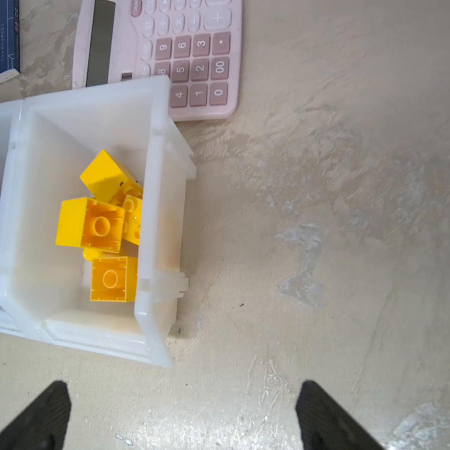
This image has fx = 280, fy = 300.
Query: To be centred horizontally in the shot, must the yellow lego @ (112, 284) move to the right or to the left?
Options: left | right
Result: right
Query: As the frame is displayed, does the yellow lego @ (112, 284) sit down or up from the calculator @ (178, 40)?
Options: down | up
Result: down
